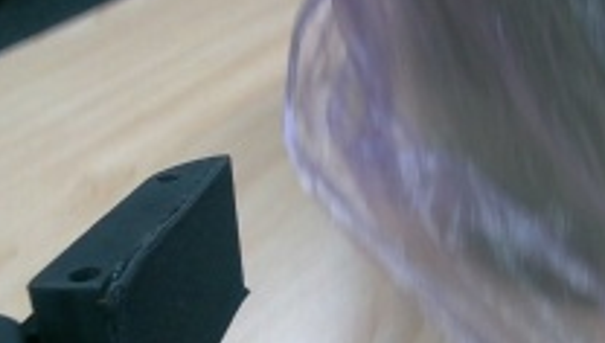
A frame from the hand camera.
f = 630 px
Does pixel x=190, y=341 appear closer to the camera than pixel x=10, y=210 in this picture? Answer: Yep.
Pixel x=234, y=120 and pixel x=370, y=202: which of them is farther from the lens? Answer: Pixel x=234, y=120.
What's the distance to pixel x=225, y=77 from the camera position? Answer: Approx. 40.9 centimeters.
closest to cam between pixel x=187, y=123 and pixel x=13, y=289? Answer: Pixel x=13, y=289.
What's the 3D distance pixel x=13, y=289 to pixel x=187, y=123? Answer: Approx. 12.4 centimeters.
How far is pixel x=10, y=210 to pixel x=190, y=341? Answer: Approx. 30.1 centimeters.
